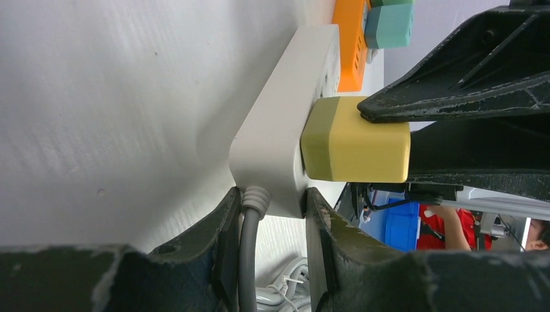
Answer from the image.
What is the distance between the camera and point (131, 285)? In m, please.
About 0.038 m
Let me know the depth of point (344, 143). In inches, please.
About 4.6 in
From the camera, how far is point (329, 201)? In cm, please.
About 35.3 cm
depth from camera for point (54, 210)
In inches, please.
About 3.5 in
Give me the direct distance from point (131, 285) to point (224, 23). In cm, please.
About 14.7 cm
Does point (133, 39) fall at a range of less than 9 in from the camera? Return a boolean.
True
